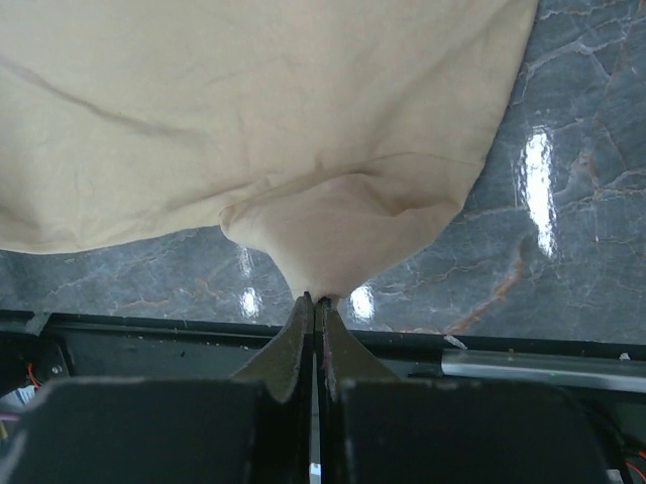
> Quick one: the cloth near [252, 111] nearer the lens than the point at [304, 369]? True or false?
False
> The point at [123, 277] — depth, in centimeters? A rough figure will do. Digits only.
40
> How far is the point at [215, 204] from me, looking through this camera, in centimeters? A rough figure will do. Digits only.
32
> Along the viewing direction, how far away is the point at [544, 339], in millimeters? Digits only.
253
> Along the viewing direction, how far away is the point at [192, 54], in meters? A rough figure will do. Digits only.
0.29
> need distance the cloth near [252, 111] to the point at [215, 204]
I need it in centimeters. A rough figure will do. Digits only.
8
